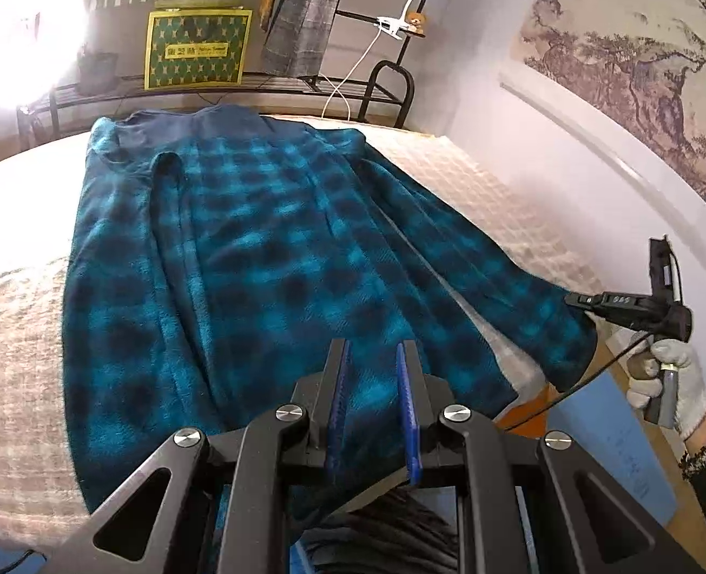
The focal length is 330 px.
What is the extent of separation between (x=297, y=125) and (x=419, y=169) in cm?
25.8

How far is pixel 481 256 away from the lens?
1.524 ft

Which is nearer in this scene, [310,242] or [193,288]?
[193,288]

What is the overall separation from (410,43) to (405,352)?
1.908m

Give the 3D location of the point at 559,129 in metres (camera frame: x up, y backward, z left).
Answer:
(0.575, -0.967, -0.758)

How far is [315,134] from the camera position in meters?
0.535

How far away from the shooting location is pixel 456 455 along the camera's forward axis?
7.5cm

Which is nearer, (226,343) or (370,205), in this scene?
(226,343)

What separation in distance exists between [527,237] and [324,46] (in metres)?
0.904

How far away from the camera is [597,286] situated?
1.710 feet

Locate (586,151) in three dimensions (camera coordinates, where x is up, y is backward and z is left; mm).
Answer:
(465, -894, -813)

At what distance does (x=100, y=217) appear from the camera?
28.2 centimetres

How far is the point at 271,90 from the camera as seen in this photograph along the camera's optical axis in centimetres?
102.5

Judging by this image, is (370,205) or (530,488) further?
(370,205)

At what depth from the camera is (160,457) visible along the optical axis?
65 millimetres

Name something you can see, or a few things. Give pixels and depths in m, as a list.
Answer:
- bed (506,194): 0.696 m
- blue plaid garment (241,259): 0.336 m
- yellow-green box (198,50): 0.765 m

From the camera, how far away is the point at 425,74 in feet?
5.056

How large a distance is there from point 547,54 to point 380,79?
0.826m
